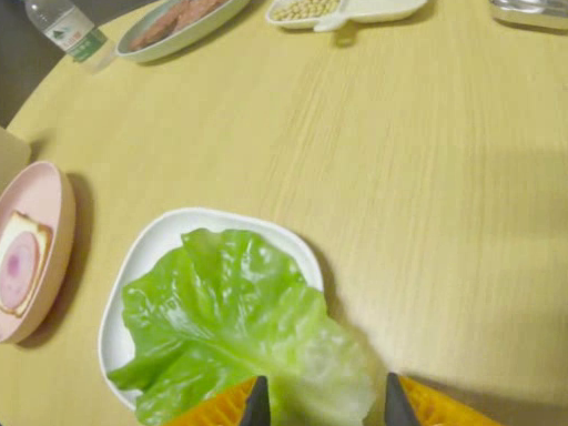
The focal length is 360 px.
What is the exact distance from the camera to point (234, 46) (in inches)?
13.83

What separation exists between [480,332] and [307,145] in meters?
0.16

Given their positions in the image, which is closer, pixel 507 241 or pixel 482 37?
pixel 507 241

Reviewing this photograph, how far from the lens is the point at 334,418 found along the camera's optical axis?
0.13 meters

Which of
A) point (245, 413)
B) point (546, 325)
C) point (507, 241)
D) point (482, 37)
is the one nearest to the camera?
point (245, 413)

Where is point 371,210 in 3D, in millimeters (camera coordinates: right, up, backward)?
(47, 2, -194)

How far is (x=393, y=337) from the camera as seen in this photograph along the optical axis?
6.16 inches

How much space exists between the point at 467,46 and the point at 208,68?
0.25 metres

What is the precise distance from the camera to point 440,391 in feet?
0.45

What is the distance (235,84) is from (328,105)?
0.344ft

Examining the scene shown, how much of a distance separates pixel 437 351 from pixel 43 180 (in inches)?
15.67

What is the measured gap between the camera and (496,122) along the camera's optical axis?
191mm

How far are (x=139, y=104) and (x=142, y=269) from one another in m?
0.23

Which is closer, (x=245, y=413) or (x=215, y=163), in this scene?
(x=245, y=413)

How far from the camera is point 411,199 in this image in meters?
0.19

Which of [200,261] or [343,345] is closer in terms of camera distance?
[343,345]

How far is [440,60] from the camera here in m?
0.23

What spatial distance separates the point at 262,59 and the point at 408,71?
14.2cm

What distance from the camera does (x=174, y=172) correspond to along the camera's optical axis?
10.76 inches

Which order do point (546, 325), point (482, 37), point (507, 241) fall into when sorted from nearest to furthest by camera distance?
point (546, 325) < point (507, 241) < point (482, 37)

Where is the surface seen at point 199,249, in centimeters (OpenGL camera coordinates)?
(-4.5, -2.1, -18.8)

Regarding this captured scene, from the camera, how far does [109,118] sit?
0.38 metres

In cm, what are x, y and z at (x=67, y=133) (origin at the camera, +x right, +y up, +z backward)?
(-29.3, 12.5, -41.6)
